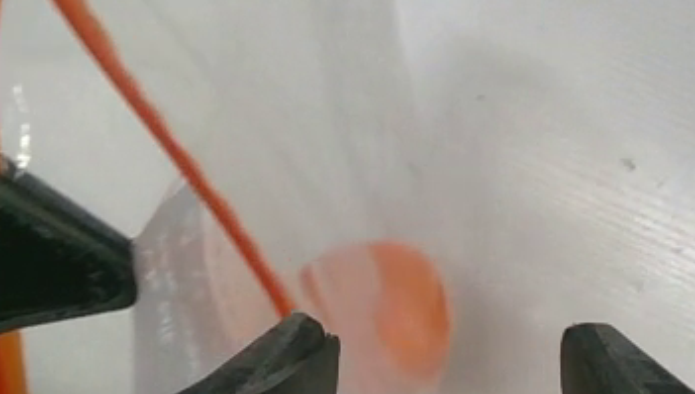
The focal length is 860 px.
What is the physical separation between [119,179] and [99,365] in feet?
0.39

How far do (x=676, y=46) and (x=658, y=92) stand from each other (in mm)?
25

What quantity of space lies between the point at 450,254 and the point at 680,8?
17.3 centimetres

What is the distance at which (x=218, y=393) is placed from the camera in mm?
104

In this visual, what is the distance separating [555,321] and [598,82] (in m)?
0.13

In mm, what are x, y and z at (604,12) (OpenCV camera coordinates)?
(136, -97, 440)

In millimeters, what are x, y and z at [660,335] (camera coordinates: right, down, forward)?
(149, 66, 388)

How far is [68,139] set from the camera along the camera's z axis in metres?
0.61

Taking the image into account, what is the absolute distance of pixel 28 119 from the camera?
2.065 ft

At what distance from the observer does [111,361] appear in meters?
0.55

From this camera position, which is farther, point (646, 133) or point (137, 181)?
point (137, 181)

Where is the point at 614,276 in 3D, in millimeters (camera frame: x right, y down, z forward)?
(131, 39, 405)

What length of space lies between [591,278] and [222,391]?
0.34 meters

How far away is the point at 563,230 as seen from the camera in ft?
1.39

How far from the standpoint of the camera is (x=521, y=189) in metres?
0.44

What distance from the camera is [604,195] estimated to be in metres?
0.42

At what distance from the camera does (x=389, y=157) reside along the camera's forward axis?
484 mm

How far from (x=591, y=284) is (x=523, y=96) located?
109 millimetres

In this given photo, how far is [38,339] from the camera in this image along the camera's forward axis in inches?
22.81
